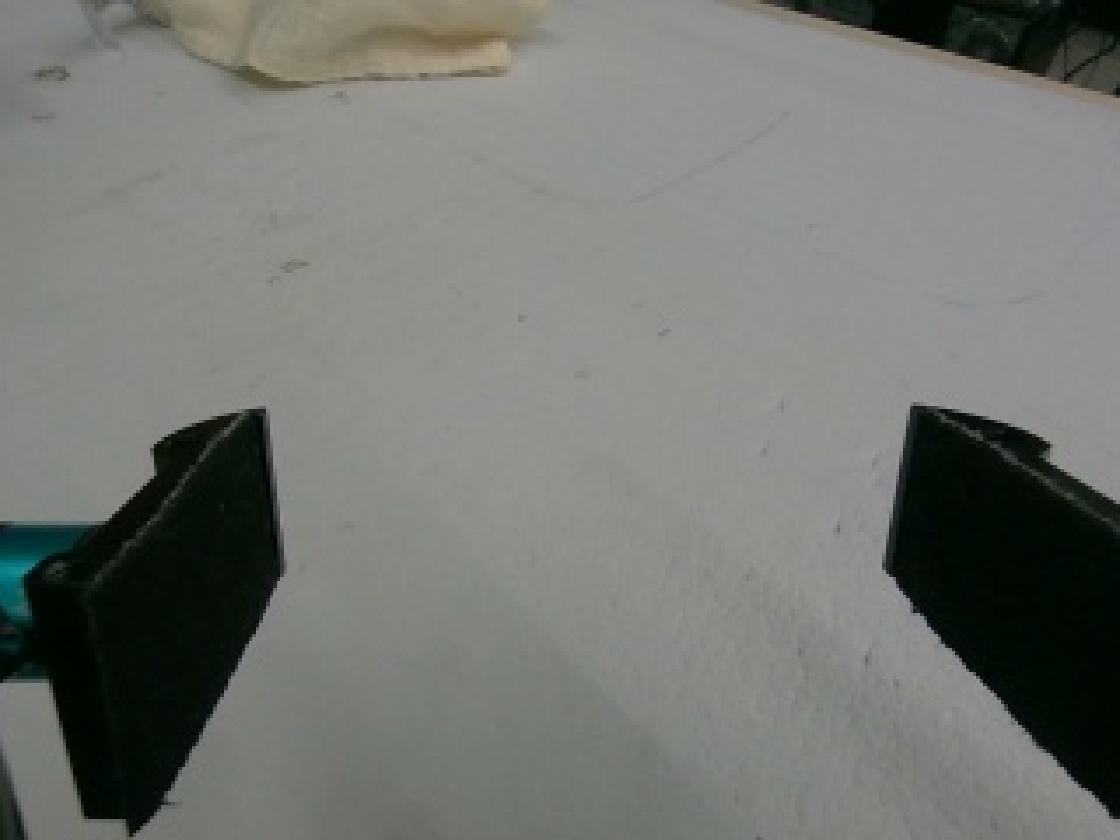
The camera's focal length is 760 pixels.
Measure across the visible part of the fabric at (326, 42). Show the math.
True span ≈ 17.9 cm
Endpoints: (183, 42), (509, 42)
Span in the image = 509 - 183 = 326 px
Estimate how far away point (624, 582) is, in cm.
17.0
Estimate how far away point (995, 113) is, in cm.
34.4
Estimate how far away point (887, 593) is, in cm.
16.7
